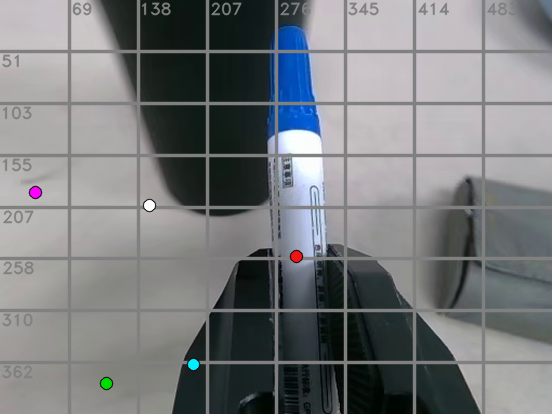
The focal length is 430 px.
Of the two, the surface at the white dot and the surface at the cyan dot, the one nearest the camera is the surface at the cyan dot.
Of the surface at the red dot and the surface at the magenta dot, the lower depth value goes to the surface at the red dot.
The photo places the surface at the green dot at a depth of 14 centimetres.
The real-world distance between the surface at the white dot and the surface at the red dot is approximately 11 centimetres.
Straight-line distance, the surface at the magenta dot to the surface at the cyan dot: 16 centimetres.
